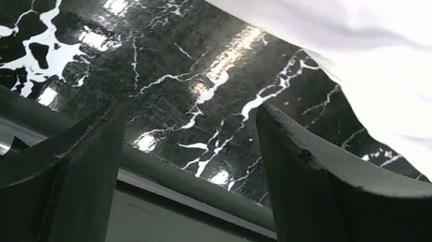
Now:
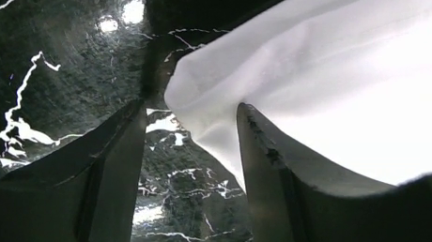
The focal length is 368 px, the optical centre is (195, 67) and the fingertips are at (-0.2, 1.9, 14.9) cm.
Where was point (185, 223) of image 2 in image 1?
[165, 62]
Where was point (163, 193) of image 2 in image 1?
[129, 38]
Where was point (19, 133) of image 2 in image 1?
out of view
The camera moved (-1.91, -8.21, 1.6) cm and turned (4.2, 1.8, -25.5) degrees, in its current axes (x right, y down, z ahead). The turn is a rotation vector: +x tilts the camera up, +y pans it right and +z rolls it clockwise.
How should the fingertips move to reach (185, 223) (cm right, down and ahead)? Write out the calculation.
In image 1: (165, 62)
Lens distortion: small
Corrected for the turn = (165, 62) rotated by (-4.2, -1.8, 25.5) degrees = (153, 73)
Disparity in y = 73 − 223 = -150 px
Pixels from centre = 73 − 67 = 6 px
Depth = (focal length × move down − pixels from centre × move ahead) ÷ disparity = (368 × (-8.21) − 6 × 1.6) ÷ (-150) = (-3021.28 − 9.6) ÷ (-150) = -3030.88 ÷ (-150) = 20.2 cm
Right of the camera = (x − centre x) × depth ÷ focal length = (185 − 195) × 20.2 ÷ 368 = -0.5 cm
Down from the camera = (y − centre y) × depth ÷ focal length = (223 − 67) × 20.2 ÷ 368 = 8.6 cm
From the fingertips = (right, down, depth) − fingertips = (-0.5, 8.6, 20.2) − (-0.2, 1.9, 14.9) = (-0.3, 6.7, 5.3) cm
If I closed now, would that point be between the fingertips? no
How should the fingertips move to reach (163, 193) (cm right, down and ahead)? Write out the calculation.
In image 1: (129, 38)
Lens distortion: small
Corrected for the turn = (129, 38) rotated by (-4.2, -1.8, 25.5) degrees = (131, 36)
Disparity in y = 36 − 193 = -157 px
Pixels from centre = 36 − 67 = -31 px
Depth = (focal length × move down − pixels from centre × move ahead) ÷ disparity = (368 × (-8.21) − (-31) × 1.6) ÷ (-157) = (-3021.28 − (-49.6)) ÷ (-157) = -2971.68 ÷ (-157) = 18.9 cm
Right of the camera = (x − centre x) × depth ÷ focal length = (163 − 195) × 18.9 ÷ 368 = -1.6 cm
Down from the camera = (y − centre y) × depth ÷ focal length = (193 − 67) × 18.9 ÷ 368 = 6.5 cm
From the fingertips = (right, down, depth) − fingertips = (-1.6, 6.5, 18.9) − (-0.2, 1.9, 14.9) = (-1.4, 4.6, 4.0) cm
If I closed now, would that point be between the fingertips? no
